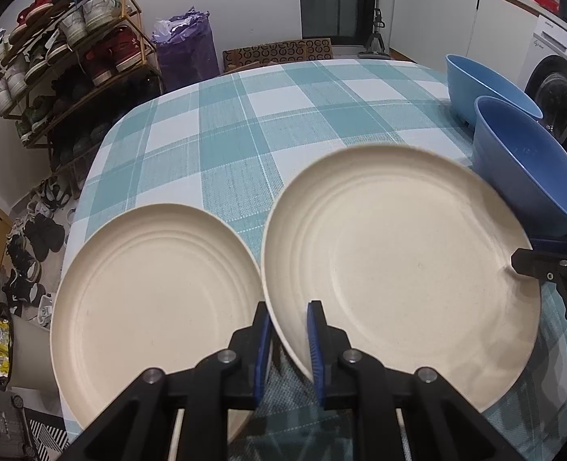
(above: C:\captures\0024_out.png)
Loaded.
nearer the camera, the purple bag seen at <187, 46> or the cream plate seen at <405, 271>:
the cream plate
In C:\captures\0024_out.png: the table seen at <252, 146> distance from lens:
25.3 cm
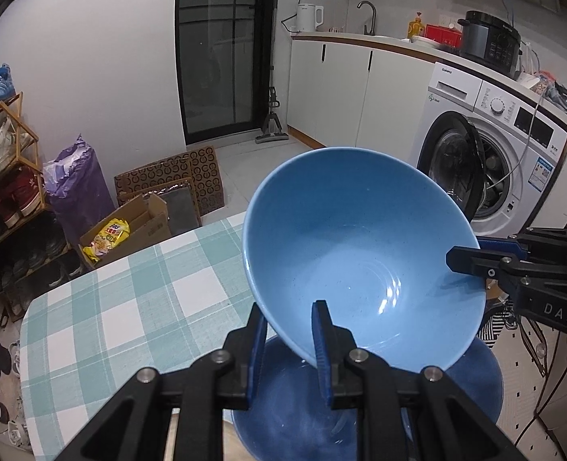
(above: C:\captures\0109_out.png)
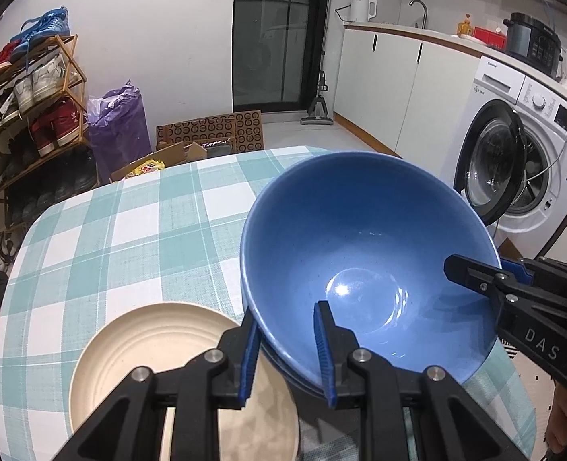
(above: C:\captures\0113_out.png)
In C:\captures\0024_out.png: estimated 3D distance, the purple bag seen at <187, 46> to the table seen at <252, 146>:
62.5 cm
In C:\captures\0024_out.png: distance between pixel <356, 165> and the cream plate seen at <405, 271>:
8.6 cm
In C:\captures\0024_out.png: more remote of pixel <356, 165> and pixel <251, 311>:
pixel <356, 165>
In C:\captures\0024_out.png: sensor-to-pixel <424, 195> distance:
17.9 cm
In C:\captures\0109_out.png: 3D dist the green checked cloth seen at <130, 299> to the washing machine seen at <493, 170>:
154.6 cm
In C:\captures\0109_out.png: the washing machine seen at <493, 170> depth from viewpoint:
92.5 cm
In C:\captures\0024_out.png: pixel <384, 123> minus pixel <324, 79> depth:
-7.3 cm
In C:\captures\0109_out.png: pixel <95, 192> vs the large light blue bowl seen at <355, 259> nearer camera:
the large light blue bowl seen at <355, 259>
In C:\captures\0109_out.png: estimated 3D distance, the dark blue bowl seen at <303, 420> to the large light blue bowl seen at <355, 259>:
20.3 cm
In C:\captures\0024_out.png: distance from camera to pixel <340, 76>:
34.7 cm
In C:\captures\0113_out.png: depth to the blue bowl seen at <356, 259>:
20.0 cm
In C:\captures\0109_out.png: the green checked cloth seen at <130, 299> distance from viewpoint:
35.8 cm
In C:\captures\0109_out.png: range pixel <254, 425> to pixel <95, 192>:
92.7 cm
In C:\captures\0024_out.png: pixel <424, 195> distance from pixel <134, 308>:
25.0 cm
